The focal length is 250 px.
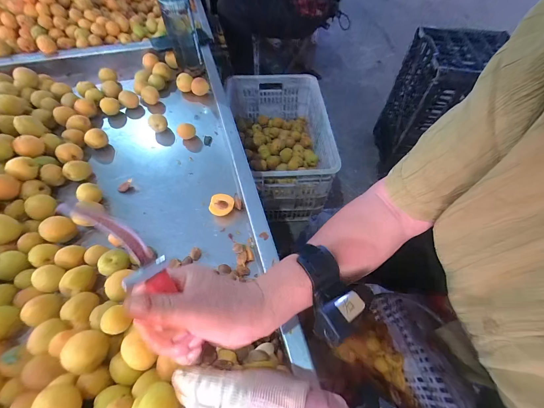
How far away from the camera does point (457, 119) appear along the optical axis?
228 millimetres

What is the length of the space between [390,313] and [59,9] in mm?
1332

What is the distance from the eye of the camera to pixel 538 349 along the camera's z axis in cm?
19.2

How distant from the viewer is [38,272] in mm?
376

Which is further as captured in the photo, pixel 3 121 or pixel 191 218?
pixel 3 121

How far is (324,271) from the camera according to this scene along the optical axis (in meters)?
0.259

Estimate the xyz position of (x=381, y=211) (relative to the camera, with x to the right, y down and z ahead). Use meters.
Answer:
(0.133, 0.009, 0.305)

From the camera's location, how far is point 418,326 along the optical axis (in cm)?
54.1

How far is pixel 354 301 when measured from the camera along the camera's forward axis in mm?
251

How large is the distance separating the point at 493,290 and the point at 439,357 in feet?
1.189

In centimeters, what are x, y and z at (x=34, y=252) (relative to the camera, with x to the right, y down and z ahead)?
(-37.9, 7.7, 40.1)

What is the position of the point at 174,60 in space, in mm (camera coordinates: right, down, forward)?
(-305, -447, 785)

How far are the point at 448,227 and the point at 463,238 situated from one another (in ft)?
0.064

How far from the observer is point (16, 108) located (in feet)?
1.992

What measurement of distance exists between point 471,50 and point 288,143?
2.202 ft

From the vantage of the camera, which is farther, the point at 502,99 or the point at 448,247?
the point at 448,247

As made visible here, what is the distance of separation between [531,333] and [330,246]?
0.169 m

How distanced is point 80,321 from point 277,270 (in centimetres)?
29.2

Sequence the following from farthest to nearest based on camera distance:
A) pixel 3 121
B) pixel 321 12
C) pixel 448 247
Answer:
pixel 321 12, pixel 3 121, pixel 448 247

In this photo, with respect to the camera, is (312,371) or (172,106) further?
(172,106)

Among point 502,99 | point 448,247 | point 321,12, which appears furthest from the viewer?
point 321,12

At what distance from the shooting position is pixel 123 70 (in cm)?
78.4

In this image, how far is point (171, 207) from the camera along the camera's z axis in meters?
0.502
